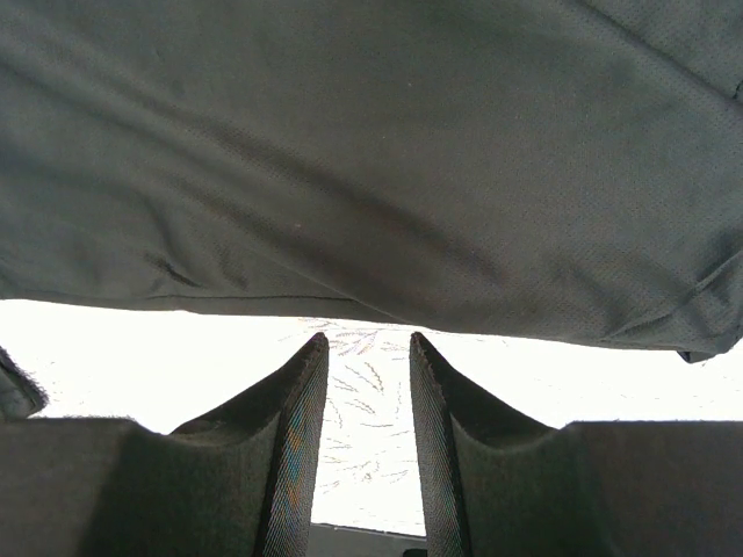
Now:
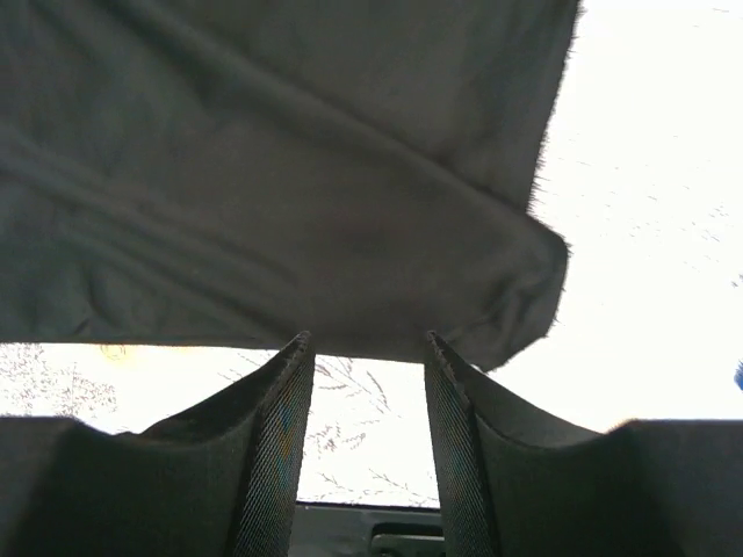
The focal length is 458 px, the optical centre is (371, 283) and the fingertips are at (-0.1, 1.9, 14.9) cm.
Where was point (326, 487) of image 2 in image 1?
[359, 515]
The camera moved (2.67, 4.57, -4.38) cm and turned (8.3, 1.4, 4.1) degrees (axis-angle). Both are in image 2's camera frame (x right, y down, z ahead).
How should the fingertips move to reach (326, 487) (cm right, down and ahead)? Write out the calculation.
Match in image 1: (359, 515)
Lens distortion: small
With the camera's turn undone = (359, 515) rotated by (-8.3, -1.4, -4.1) degrees = (367, 606)
Shift in y = 606 - 487 = 119 px
Pixels from centre = 606 - 283 = 323 px
Depth = (focal length * move down - pixels from centre * move ahead) / shift = (458 * 4.57 - 323 * (-4.38)) / 119 = (2093.06 - (-1414.74)) / 119 = 3507.8 / 119 = 29.5 cm
Right of the camera = (x - centre x) * depth / focal length = (326 - 371) * 29.5 / 458 = -2.9 cm
Down from the camera = (y - centre y) * depth / focal length = (487 - 283) * 29.5 / 458 = 13.1 cm
Offset = (right, down, depth) - fingertips = (-2.9, 13.1, 29.5) - (-0.1, 1.9, 14.9) = (-2.8, 11.2, 14.6) cm
Between the fingers? no
